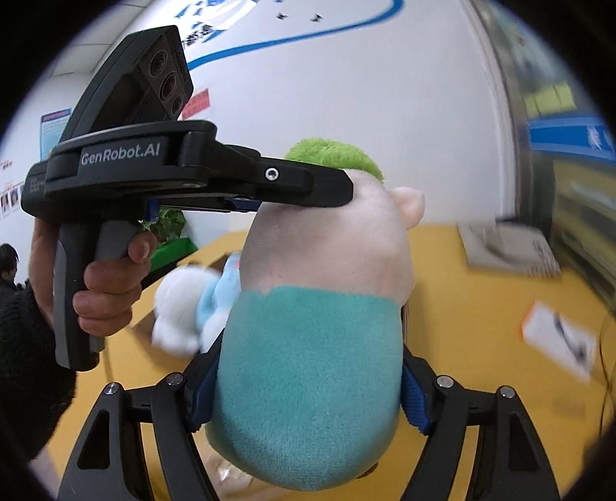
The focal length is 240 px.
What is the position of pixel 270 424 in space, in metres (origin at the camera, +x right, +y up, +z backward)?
(-0.014, -0.055, -0.069)

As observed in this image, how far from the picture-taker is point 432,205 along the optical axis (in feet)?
2.748

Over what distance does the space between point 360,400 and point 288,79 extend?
111.1 cm

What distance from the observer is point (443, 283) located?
0.479 m

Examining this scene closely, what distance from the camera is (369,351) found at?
0.272ft

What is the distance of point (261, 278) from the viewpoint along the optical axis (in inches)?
3.87

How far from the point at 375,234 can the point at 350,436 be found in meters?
0.082

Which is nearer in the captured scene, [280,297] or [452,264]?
[280,297]

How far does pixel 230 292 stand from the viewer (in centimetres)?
30.5

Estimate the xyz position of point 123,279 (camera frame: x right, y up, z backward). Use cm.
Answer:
(-10.4, -0.7, -10.2)

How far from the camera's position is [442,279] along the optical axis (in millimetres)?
493

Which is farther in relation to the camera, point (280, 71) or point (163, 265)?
point (163, 265)

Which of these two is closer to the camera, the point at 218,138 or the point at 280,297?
the point at 280,297

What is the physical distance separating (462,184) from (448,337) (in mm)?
714

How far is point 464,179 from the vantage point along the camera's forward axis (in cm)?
74.2

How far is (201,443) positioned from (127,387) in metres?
0.220

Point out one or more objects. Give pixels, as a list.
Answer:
- person (8, 262)

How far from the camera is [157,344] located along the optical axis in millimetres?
350
